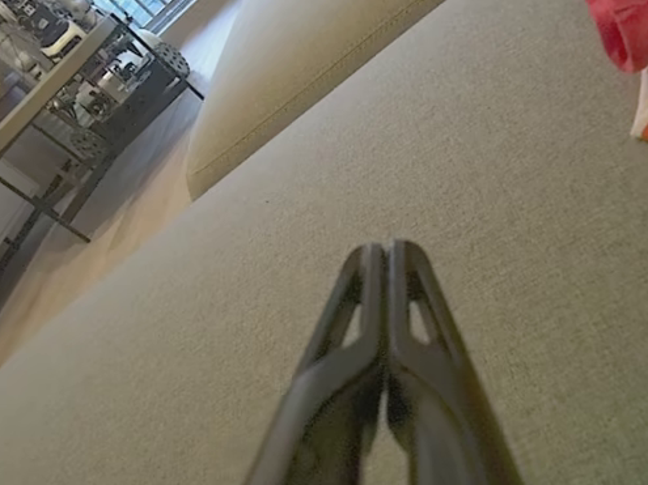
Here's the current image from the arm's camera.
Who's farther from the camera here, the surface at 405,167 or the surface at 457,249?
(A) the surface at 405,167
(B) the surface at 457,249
(A)
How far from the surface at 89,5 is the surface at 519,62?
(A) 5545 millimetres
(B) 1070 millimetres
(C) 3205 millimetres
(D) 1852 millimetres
(C)
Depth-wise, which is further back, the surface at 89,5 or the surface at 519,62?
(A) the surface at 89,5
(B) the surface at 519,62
(A)
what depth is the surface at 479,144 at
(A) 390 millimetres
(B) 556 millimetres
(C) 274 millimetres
(C)
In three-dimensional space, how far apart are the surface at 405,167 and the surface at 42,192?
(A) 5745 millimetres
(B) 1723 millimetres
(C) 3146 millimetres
(C)
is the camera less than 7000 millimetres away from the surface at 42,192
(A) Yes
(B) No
(A)
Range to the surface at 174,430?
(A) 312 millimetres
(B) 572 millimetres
(A)
